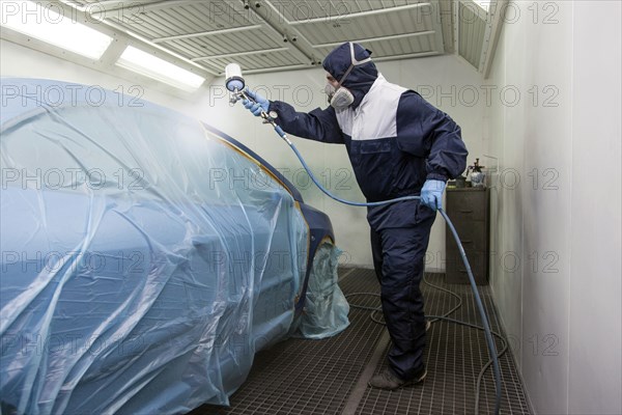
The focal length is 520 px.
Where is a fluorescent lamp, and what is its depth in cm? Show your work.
Pixel: (159, 68)
Endpoints: (121, 55), (200, 84)
Apparent size = √((200 - 121)² + (84 - 55)²) = 84 px
Actual size ≈ 77.8 cm
Distance from the camera = focal length · actual size / apparent size = 520 · 77.8 / 84 = 481.6 cm
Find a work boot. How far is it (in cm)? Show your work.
Pixel: (394, 380)
Endpoints: (368, 383), (424, 377)
Apparent size = √((424 - 368)² + (383 - 377)²) = 56 px
Actual size ≈ 27.6 cm
Distance from the camera = focal length · actual size / apparent size = 520 · 27.6 / 56 = 256.3 cm
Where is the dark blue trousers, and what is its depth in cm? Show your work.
Pixel: (402, 291)
Endpoints: (404, 378), (421, 208)
Apparent size = √((421 - 404)² + (378 - 208)²) = 171 px
Actual size ≈ 83.7 cm
Distance from the camera = focal length · actual size / apparent size = 520 · 83.7 / 171 = 254.5 cm
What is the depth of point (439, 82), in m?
4.966
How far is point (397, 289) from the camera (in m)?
2.517
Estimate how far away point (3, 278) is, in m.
1.487
